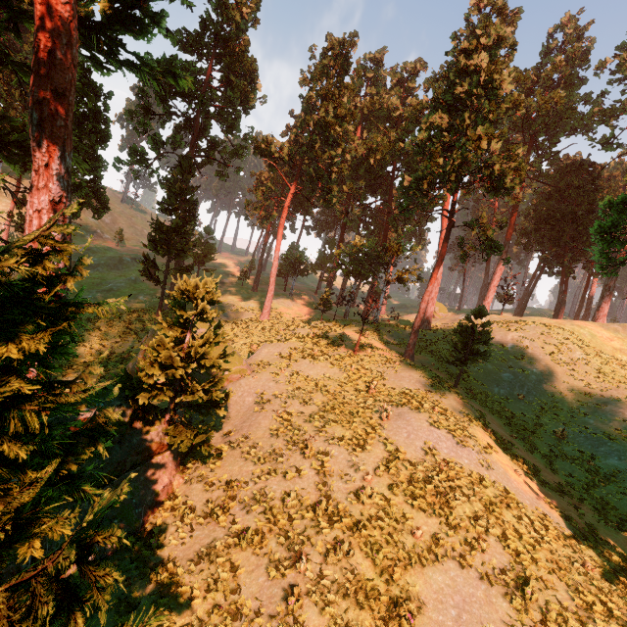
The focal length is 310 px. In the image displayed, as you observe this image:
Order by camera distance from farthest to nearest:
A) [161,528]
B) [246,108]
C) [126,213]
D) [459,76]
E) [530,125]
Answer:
1. [126,213]
2. [530,125]
3. [246,108]
4. [459,76]
5. [161,528]

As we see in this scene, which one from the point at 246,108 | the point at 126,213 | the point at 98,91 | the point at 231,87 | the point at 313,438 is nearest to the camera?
the point at 313,438

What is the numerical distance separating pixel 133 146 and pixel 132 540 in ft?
101

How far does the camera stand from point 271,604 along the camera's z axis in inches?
341

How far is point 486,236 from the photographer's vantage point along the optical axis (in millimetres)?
23531

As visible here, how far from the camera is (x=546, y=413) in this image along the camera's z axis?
74.4ft

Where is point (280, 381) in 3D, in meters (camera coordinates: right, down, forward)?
(-1.96, 4.07, 18.72)

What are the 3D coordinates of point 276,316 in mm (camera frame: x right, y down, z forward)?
(-4204, 392, 35875)

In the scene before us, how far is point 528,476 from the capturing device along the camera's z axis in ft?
50.4

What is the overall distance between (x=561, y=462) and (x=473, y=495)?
1081cm

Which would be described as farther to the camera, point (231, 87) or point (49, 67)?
point (231, 87)

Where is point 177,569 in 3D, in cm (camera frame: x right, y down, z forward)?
(-416, 785, 960)

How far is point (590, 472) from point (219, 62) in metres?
50.0

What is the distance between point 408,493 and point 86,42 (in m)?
28.7

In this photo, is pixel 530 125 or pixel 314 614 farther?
pixel 530 125

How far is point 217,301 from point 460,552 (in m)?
12.5

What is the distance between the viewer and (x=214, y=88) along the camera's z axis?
34.5 m

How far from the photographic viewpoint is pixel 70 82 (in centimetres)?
1080

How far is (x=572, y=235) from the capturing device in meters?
43.5

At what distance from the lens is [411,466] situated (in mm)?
12906

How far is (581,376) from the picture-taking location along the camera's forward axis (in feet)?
84.1

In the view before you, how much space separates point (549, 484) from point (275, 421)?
563 inches
